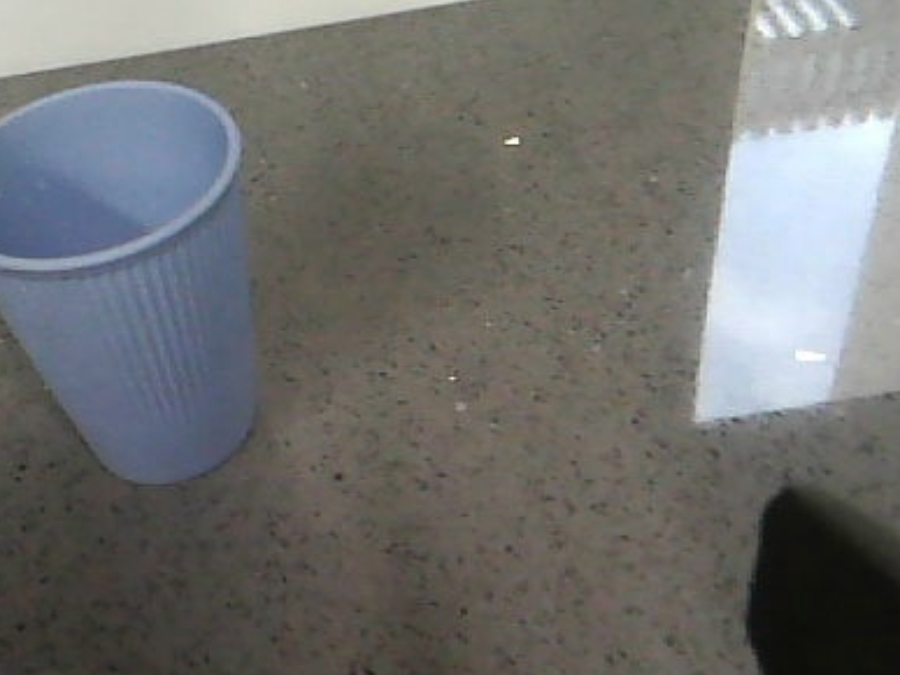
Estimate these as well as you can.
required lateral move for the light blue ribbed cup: left
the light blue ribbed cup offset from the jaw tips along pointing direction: 23.4 centimetres
